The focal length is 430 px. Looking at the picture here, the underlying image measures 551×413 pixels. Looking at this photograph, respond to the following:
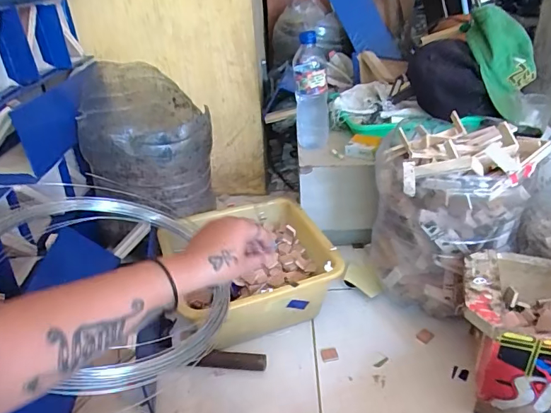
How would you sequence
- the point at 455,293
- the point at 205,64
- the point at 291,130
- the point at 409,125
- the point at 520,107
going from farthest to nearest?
the point at 291,130
the point at 205,64
the point at 520,107
the point at 409,125
the point at 455,293

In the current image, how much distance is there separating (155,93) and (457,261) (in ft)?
2.220

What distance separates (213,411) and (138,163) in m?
0.424

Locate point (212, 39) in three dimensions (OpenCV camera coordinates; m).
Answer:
(-0.134, -0.357, 0.937)

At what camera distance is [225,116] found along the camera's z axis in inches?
41.64

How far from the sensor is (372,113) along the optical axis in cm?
96.3

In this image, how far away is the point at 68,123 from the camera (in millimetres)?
852

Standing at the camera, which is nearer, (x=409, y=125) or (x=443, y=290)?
(x=443, y=290)

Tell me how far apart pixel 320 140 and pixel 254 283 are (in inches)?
13.90

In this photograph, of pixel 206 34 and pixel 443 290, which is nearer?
pixel 443 290

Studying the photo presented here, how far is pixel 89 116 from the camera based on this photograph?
87.7cm

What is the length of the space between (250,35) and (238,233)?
61.5 centimetres

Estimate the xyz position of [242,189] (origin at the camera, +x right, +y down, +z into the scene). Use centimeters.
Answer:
(-8.6, -4.4, 114.6)

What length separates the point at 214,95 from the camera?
1.020 m

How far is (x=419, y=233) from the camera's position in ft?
2.180

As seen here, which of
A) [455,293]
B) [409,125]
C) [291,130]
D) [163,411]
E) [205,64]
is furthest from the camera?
[291,130]

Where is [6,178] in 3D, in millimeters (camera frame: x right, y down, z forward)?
(-435, -45, 735)

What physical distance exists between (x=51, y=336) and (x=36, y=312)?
0.084ft

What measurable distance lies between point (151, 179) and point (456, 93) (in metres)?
0.641

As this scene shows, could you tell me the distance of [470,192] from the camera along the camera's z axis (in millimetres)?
595

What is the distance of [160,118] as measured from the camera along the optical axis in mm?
968

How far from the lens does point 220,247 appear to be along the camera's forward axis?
482mm

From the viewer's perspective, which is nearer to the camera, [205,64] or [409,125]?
[409,125]
